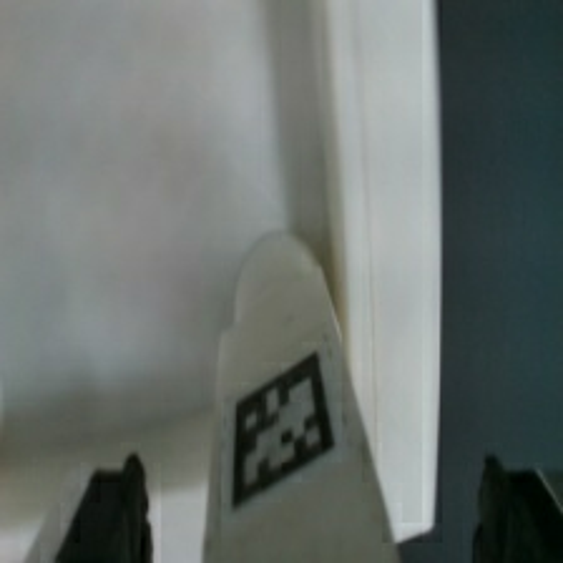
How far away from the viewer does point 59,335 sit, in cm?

Close to 13.7 cm.

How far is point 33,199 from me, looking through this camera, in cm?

Somewhere near 12.7 cm.

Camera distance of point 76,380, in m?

About 0.140 m.

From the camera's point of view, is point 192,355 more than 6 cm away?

yes

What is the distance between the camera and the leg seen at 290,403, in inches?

About 3.4 in.

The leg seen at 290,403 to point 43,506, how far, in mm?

Roughly 94 mm.

